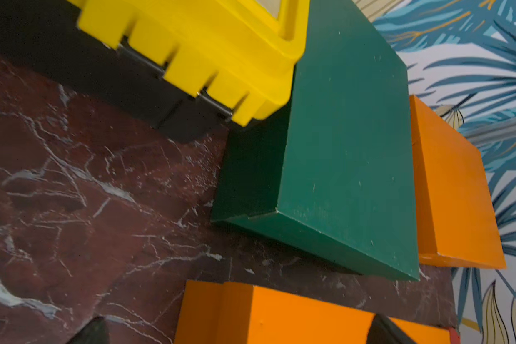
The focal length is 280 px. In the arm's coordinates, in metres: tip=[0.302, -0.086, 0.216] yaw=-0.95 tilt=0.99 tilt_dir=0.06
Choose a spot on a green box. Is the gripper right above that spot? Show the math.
Green box: at (315, 187)
Spot straight below the gripper: (93, 289)
Offset right in the picture ≈ 0.152 m
Offset up in the picture ≈ 0.084 m
Picture right, in the arm's axes = (cos(yaw), sin(yaw)) = (cos(-0.95), sin(-0.95)) = (0.582, -0.813)
Picture up, in the arm's axes = (-sin(yaw), cos(yaw)) = (0.813, 0.582)
Move = offset right × picture right + offset up × picture up = 0.152 × (0.582, -0.813) + 0.084 × (0.813, 0.582) = (0.157, -0.075) m
New position = tip + move = (0.302, -0.086) + (0.157, -0.075) = (0.459, -0.161) m
Distance to move = √(0.157² + (-0.075)²) = 0.174 m
Lined up (within 0.02 m)? 0.174 ≥ 0.02, so no
